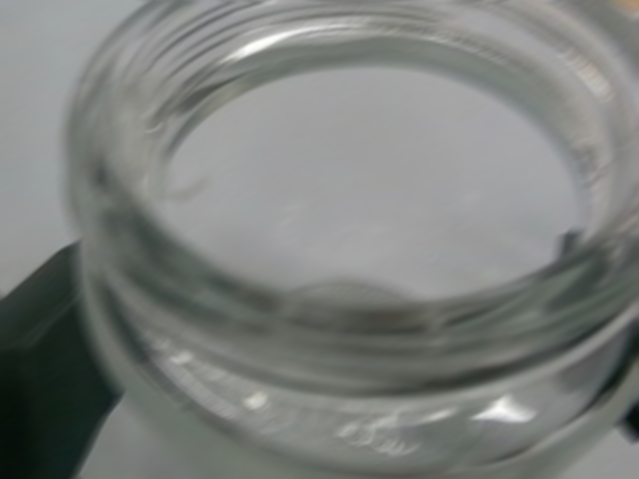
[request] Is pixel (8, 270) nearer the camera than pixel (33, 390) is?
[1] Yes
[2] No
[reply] 2
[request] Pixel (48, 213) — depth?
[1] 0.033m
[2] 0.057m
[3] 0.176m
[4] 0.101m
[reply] 3
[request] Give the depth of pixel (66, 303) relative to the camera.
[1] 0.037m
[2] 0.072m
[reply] 2
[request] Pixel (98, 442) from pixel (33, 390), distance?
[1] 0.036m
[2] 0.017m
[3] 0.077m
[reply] 3
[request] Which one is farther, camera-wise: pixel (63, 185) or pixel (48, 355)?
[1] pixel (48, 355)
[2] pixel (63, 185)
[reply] 2
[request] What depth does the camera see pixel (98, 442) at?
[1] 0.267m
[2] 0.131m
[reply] 2
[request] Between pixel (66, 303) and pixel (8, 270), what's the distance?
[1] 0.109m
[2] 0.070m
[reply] 1
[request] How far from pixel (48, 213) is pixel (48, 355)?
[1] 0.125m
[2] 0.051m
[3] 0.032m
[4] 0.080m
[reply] 1
